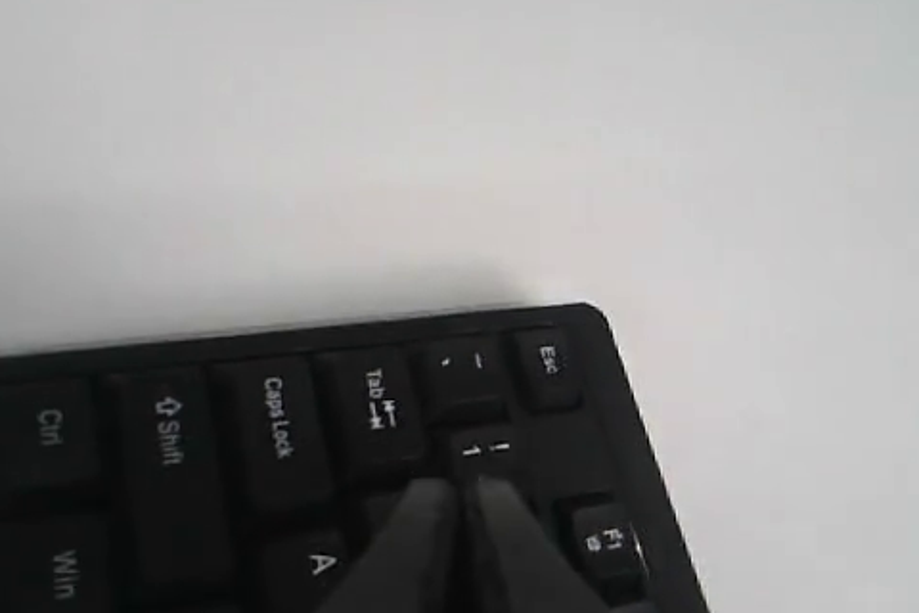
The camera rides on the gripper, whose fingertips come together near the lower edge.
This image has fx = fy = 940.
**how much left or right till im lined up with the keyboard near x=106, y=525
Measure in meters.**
Left: 0.056 m.

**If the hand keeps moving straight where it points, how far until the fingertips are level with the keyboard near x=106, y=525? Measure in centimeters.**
Around 3.3 cm.

